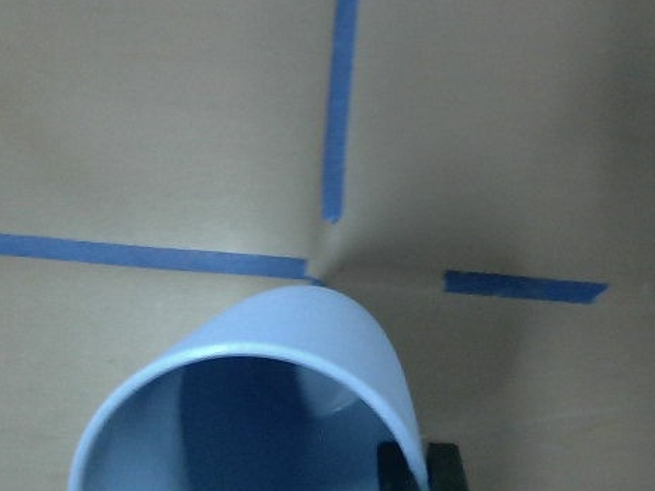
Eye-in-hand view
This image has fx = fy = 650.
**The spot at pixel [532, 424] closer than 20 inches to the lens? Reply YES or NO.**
YES

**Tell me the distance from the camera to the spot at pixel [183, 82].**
I'd estimate 11.9 inches.

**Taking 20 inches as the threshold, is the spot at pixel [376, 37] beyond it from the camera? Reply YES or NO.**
NO

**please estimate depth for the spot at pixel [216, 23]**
11.7 inches, roughly.

